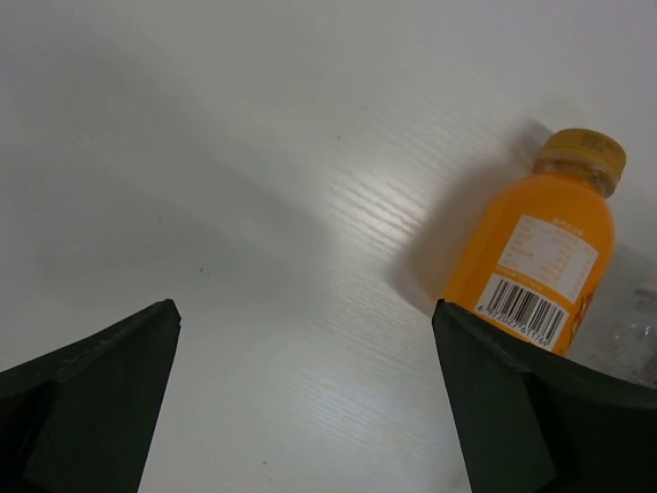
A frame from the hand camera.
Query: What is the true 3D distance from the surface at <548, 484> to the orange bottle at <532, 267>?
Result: 5.3 in or so.
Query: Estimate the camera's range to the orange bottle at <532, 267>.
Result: 7.7 in.
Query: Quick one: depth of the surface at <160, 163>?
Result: Somewhere near 9.0 in.
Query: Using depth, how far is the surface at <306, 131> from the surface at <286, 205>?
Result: I'd say 1.6 in.
